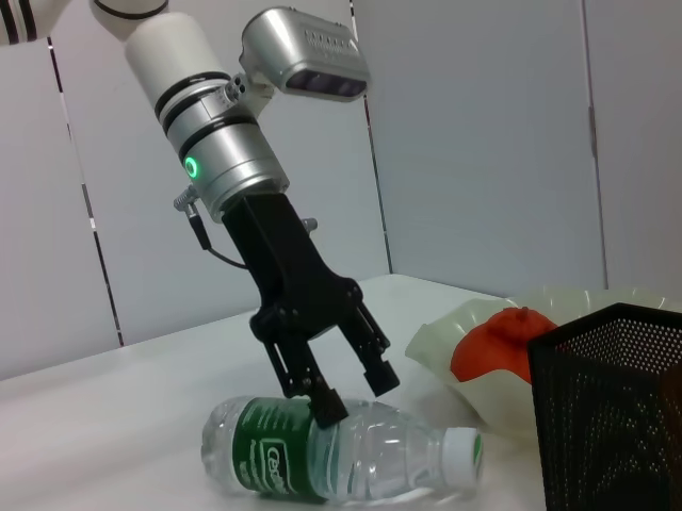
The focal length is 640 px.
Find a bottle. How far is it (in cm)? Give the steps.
Pixel: (263, 446)
Opposite edges: (201, 447), (480, 455)
Size in the image = sqrt((480 - 201)^2 + (455 - 447)^2) = 279 px
True size ≈ 18.0 cm
Depth = focal length * true size / size in the image = 640 * 18.0 / 279 = 41.3 cm
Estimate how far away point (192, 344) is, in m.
0.784
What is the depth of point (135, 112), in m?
0.804
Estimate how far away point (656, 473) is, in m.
0.277
